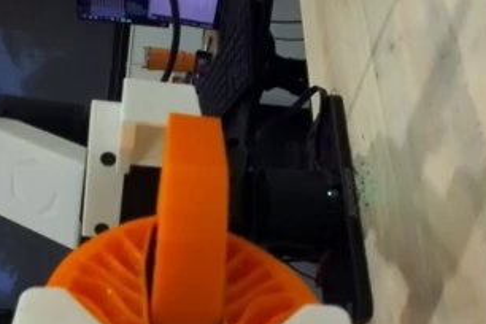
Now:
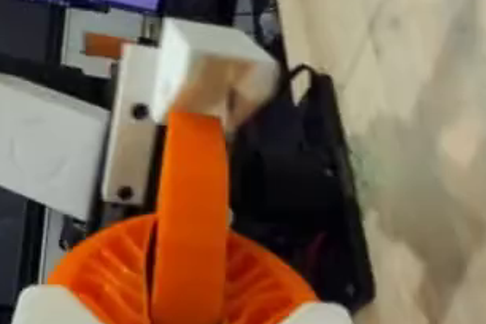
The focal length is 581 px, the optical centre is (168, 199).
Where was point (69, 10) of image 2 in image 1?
[133, 26]
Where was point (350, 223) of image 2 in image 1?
[351, 243]
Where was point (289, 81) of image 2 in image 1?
[309, 102]
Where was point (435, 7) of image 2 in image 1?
[422, 34]
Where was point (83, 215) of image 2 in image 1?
[76, 241]
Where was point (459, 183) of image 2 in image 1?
[438, 208]
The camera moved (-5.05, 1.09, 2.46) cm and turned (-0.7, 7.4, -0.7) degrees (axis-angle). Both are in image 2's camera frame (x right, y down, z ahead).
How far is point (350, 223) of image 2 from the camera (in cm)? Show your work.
Same point in image 1: (351, 243)
Lens distortion: small
With the camera's turn undone = (351, 243) rotated by (0.7, -7.4, 0.7) degrees = (271, 236)
Disparity in x = 271 - 350 = -79 px
Pixels from centre = 271 - 168 = 103 px
Depth = (focal length · move right - pixels from centre · move ahead) / disparity = (581 · (-5.05) - 103 · 2.46) / (-79) = (-2934.05 - 253.38) / (-79) = -3187.43 / (-79) = 40.3 cm
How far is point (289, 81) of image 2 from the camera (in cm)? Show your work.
Same point in image 1: (309, 102)
Lens distortion: small
With the camera's turn undone = (309, 102) rotated by (0.7, -7.4, 0.7) degrees = (233, 98)
Disparity in x = 233 - 289 = -56 px
Pixels from centre = 233 - 168 = 65 px
Depth = (focal length · move right - pixels from centre · move ahead) / disparity = (581 · (-5.05) - 65 · 2.46) / (-56) = (-2934.05 - 159.9) / (-56) = -3093.95 / (-56) = 55.2 cm
